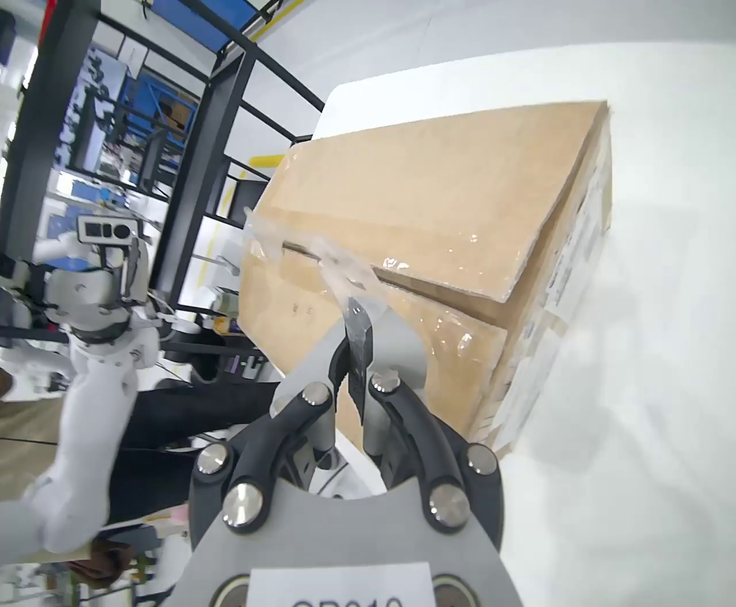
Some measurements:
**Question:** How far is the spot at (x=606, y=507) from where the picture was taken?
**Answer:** 0.217 m

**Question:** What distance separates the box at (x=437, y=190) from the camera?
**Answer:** 0.181 m

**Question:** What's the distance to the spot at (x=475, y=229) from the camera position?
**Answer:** 0.155 m

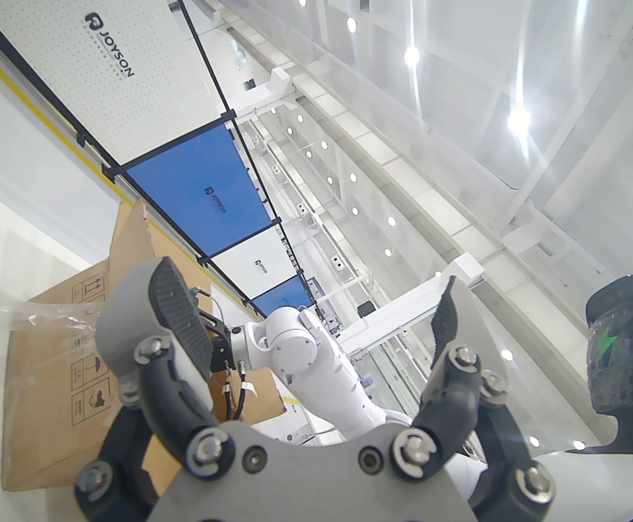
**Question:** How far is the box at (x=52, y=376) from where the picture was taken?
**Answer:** 0.285 m

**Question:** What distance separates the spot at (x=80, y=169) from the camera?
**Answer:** 1.884 m

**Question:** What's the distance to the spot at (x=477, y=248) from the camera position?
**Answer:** 6.714 m

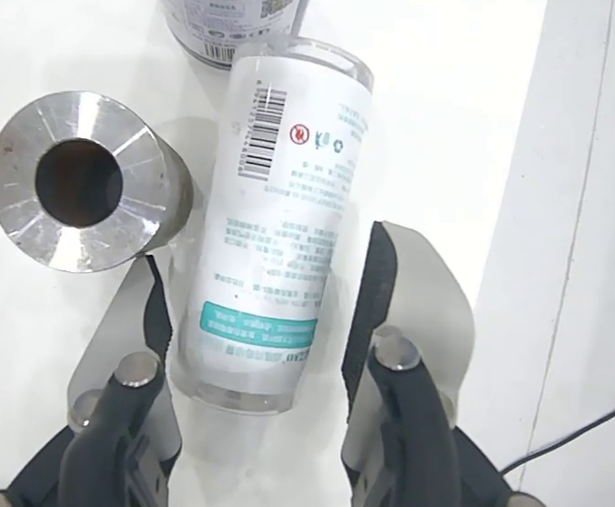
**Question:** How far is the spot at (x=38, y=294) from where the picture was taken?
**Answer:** 0.149 m

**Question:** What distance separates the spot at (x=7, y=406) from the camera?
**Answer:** 0.154 m

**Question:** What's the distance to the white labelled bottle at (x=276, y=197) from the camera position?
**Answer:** 0.114 m

